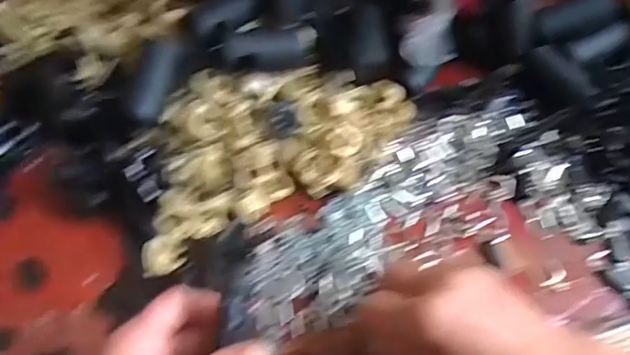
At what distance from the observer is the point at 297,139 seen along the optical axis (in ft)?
1.32

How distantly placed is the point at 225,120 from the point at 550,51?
275 mm

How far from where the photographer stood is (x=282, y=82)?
0.39m

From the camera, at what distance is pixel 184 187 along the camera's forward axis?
1.206 feet

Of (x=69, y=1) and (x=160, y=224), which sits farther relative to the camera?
(x=69, y=1)

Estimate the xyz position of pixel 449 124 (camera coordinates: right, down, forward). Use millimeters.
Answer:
(110, -44, 426)

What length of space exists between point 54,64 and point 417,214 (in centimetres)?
29.8

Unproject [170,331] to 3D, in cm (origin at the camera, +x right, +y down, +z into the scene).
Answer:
(-7.1, 7.6, 25.7)

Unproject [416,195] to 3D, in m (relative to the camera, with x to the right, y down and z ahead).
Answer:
(0.076, 0.013, 0.393)

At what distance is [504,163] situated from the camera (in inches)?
15.88

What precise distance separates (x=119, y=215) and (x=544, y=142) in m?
0.33

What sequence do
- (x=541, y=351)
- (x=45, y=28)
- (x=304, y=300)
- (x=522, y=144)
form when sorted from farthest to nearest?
(x=45, y=28) > (x=522, y=144) > (x=304, y=300) > (x=541, y=351)

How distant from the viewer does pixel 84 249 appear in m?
0.38

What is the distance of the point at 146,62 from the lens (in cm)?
38.4

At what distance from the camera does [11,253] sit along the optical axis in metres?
0.38

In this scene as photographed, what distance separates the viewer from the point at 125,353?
0.783 feet

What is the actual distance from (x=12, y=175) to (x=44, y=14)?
6.48 inches

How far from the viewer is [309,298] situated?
1.167 ft

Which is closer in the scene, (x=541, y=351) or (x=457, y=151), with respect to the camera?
(x=541, y=351)

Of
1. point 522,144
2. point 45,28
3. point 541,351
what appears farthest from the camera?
point 45,28

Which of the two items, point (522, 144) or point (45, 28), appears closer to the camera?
point (522, 144)

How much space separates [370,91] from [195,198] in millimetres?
159

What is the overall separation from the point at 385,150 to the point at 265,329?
0.16m
